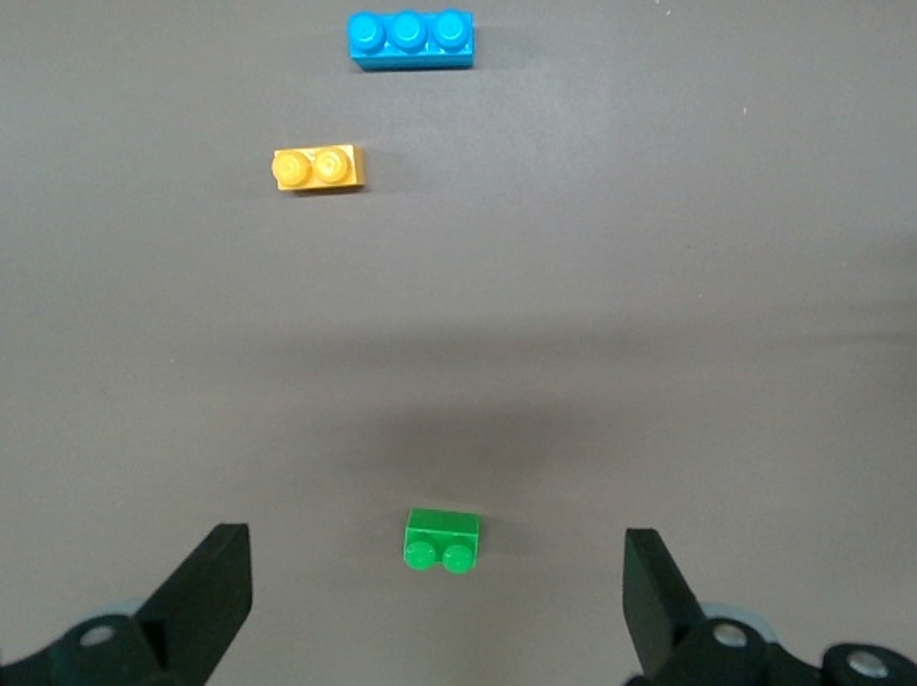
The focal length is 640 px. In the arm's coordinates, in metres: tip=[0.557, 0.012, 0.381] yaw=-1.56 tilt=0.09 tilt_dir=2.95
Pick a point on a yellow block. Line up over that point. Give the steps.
Yellow block: at (303, 167)
Spot straight below the gripper: (477, 294)
Gap right in the image ≈ -0.134 m
Gap up in the image ≈ 0.109 m
Image right, in the arm's axes = (cos(yaw), sin(yaw)) = (cos(-1.56), sin(-1.56)) = (0.011, -1.000)
Image up, in the arm's axes = (-sin(yaw), cos(yaw)) = (1.000, 0.011)
Move = gap right × image right + gap up × image up = -0.134 × (0.011, -1.000) + 0.109 × (1.000, 0.011) = (0.108, 0.135) m
Goal = tip + move = (0.557, 0.012) + (0.108, 0.135) = (0.665, 0.147) m
Distance to move = √(0.108² + 0.135²) = 0.173 m
Lined up already (within 0.02 m)? 0.173 ≥ 0.02, so no
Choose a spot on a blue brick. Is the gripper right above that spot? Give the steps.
Blue brick: at (407, 40)
Spot straight below the gripper: (477, 294)
Gap right in the image ≈ -0.046 m
Gap up in the image ≈ 0.201 m
Image right, in the arm's axes = (cos(yaw), sin(yaw)) = (cos(-1.56), sin(-1.56)) = (0.011, -1.000)
Image up, in the arm's axes = (-sin(yaw), cos(yaw)) = (1.000, 0.011)
Move = gap right × image right + gap up × image up = -0.046 × (0.011, -1.000) + 0.201 × (1.000, 0.011) = (0.200, 0.048) m
Goal = tip + move = (0.557, 0.012) + (0.200, 0.048) = (0.757, 0.060) m
Distance to move = √(0.200² + 0.048²) = 0.206 m
Lined up (within 0.02 m)? 0.206 ≥ 0.02, so no
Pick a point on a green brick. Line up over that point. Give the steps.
Green brick: at (440, 538)
Spot straight below the gripper: (477, 294)
Gap right in the image ≈ -0.034 m
Gap up in the image ≈ -0.204 m
Image right, in the arm's axes = (cos(yaw), sin(yaw)) = (cos(-1.56), sin(-1.56)) = (0.011, -1.000)
Image up, in the arm's axes = (-sin(yaw), cos(yaw)) = (1.000, 0.011)
Move = gap right × image right + gap up × image up = -0.034 × (0.011, -1.000) + (-0.204) × (1.000, 0.011) = (-0.204, 0.032) m
Goal = tip + move = (0.557, 0.012) + (-0.204, 0.032) = (0.353, 0.044) m
Distance to move = √((-0.204)² + 0.032²) = 0.206 m
Lined up already (within 0.02 m)? 0.206 ≥ 0.02, so no
